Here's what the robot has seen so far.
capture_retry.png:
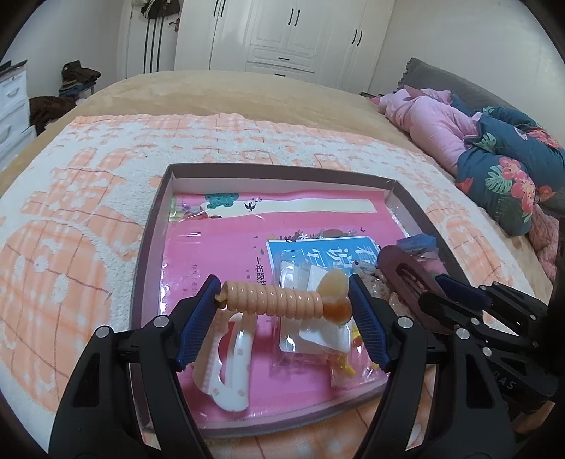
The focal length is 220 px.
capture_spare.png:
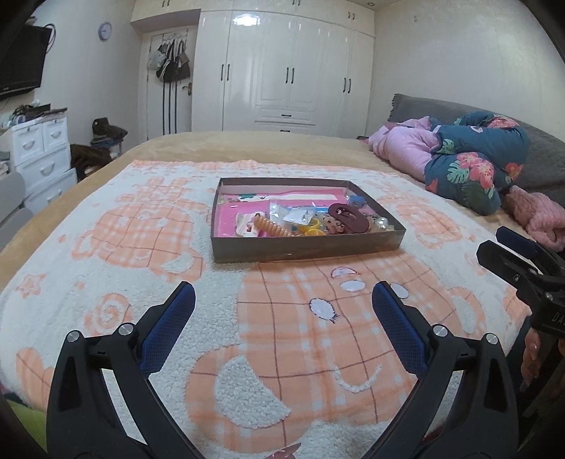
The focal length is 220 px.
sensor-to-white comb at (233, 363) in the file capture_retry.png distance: 10.0 centimeters
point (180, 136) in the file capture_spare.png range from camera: 128.8 centimeters
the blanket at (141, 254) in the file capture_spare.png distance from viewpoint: 25.4 centimeters
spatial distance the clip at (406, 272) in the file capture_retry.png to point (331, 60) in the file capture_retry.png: 269.4 centimeters
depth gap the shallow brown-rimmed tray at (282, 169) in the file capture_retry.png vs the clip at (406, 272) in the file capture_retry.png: 6.5 centimeters
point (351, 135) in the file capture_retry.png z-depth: 51.1 centimeters
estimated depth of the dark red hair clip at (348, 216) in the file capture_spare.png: 34.6 centimeters
